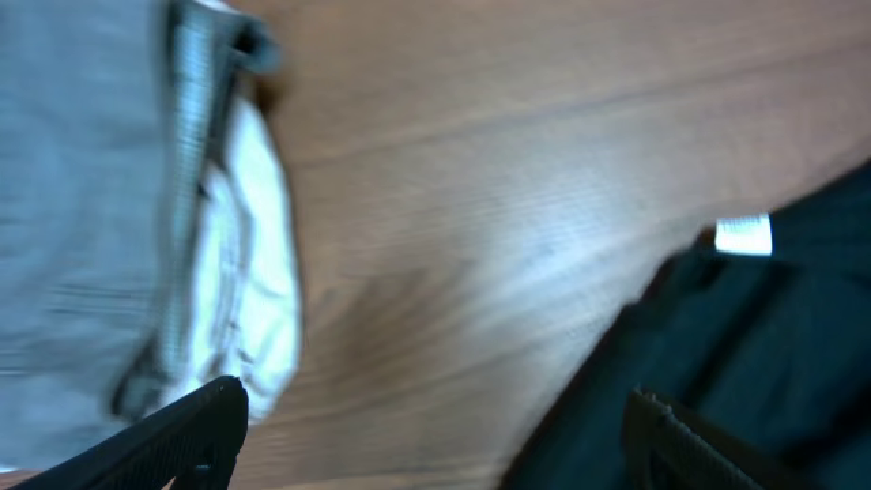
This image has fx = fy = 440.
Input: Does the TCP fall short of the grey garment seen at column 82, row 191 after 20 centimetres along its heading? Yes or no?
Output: no
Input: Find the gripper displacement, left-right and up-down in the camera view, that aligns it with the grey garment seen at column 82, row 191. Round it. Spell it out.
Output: seventeen centimetres left and zero centimetres up
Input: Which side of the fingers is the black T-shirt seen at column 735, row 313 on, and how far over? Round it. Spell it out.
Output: seventeen centimetres right
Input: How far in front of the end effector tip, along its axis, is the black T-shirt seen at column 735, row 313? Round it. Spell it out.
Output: fourteen centimetres
